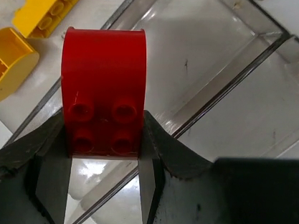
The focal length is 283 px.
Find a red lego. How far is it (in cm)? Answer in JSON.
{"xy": [104, 74], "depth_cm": 11.2}
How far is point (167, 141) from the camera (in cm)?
9.7
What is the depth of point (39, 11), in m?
0.219
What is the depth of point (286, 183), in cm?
3.2
